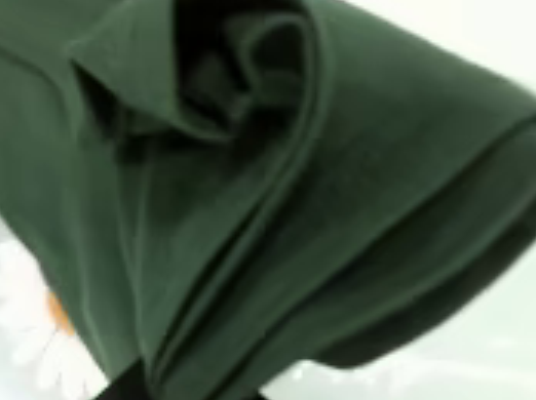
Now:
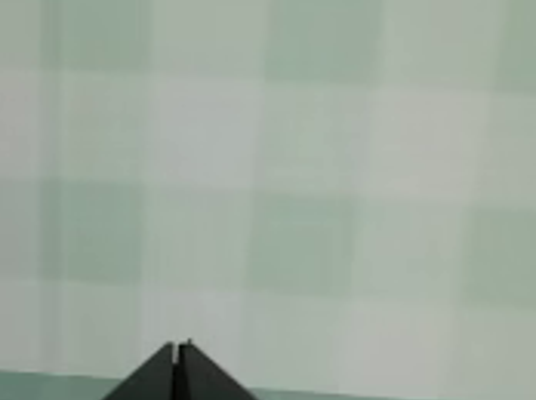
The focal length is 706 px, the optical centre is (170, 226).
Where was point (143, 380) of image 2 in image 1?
on the gripper
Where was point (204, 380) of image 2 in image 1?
on the gripper
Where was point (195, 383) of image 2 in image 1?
on the gripper
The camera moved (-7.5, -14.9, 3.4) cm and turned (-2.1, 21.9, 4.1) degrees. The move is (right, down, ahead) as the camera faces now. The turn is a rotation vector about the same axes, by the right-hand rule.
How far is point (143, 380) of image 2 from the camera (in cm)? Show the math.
Same point in image 1: it moves with the camera, so can't triangulate
Depth ≈ 16.5 cm
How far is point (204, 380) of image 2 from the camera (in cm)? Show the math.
Same point in image 1: it moves with the camera, so can't triangulate
Depth ≈ 16.5 cm
